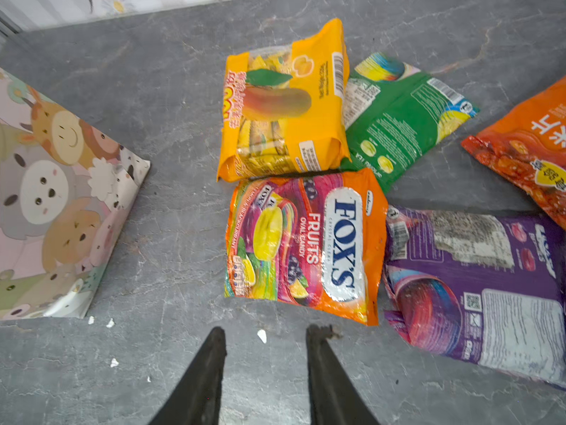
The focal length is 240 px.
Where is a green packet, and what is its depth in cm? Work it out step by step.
Location: (400, 121)
Opposite edges: (372, 169), (425, 72)
Apparent size = √((425 - 372)² + (169 - 72)²) = 111 px
Actual size ≈ 12.1 cm
Depth = focal length · actual size / apparent size = 240 · 12.1 / 111 = 26.2 cm
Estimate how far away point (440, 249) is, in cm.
20.6
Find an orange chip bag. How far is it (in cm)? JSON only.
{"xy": [547, 147], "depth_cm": 22.7}
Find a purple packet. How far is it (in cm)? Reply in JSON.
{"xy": [481, 294], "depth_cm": 18.9}
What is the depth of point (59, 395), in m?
0.28
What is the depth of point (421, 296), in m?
0.20
